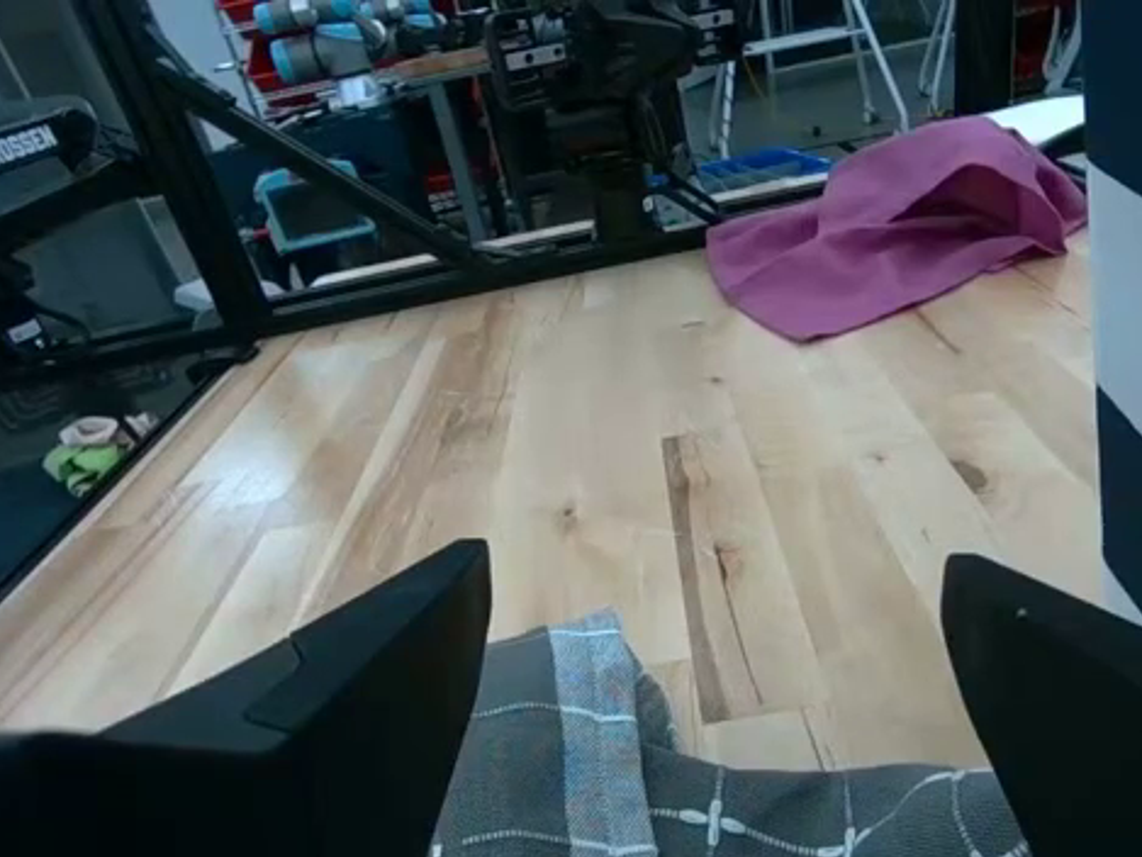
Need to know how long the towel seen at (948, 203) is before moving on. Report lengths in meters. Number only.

0.231

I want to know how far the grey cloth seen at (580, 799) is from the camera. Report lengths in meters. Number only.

0.191

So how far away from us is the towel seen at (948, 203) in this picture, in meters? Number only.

0.484

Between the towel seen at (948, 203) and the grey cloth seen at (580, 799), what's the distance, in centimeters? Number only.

42.7

